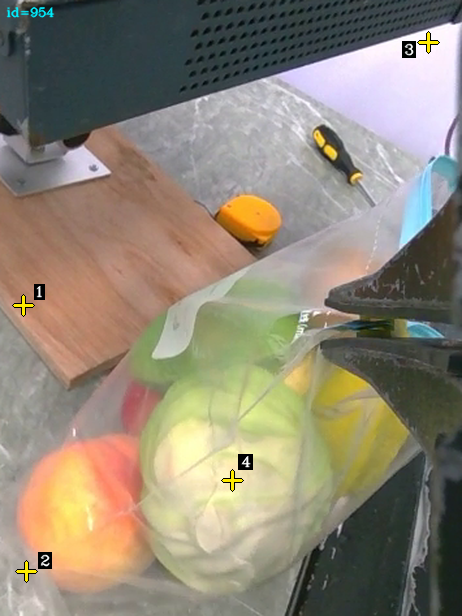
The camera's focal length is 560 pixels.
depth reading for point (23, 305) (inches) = 15.7
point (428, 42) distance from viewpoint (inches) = 31.2
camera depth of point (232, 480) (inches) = 8.2
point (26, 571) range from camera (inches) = 11.8
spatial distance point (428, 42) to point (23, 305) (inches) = 27.6
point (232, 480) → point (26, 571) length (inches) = 6.3
